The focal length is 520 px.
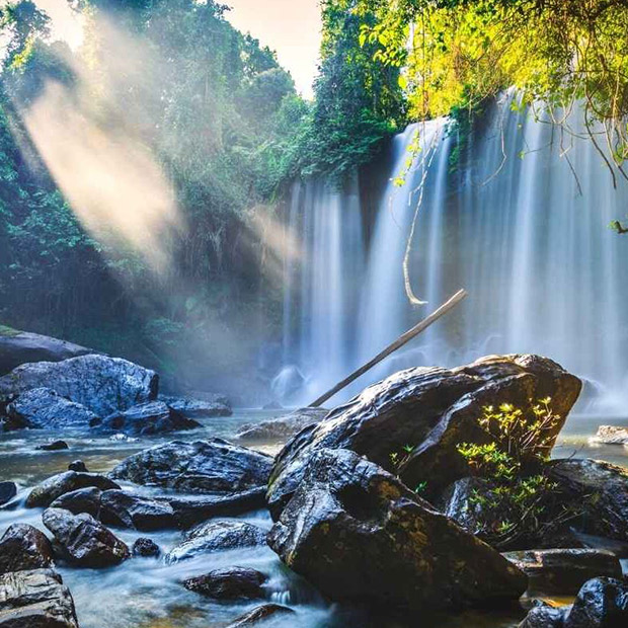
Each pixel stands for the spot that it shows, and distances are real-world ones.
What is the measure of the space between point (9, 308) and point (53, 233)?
3560mm

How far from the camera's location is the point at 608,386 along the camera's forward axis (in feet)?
55.0

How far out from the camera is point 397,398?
4.77 m

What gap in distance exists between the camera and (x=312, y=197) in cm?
2238

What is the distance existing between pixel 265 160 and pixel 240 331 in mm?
8091

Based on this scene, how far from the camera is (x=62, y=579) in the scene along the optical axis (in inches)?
125

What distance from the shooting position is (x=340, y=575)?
294 cm

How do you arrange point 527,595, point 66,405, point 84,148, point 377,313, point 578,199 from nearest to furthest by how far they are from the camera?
1. point 527,595
2. point 66,405
3. point 578,199
4. point 377,313
5. point 84,148

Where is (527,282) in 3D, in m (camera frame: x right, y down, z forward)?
(7.91, -1.18, 19.41)

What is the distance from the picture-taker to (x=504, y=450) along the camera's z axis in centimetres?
449

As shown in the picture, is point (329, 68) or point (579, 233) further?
point (329, 68)

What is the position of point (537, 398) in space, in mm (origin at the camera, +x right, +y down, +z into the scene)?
(2067, 783, 4840)

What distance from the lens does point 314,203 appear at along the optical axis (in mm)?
22391

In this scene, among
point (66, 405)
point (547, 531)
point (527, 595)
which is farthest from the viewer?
point (66, 405)

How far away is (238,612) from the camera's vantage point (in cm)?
301

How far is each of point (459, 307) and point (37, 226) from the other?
17.9 metres

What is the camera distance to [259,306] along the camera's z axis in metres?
24.6

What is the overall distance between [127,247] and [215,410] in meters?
10.8

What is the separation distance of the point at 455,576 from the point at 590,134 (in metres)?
3.09

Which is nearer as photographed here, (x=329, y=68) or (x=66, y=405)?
(x=66, y=405)

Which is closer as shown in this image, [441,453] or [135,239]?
[441,453]

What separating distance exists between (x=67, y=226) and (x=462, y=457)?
22.0m

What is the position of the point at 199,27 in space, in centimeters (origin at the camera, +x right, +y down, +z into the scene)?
(-636, -1582, 2892)
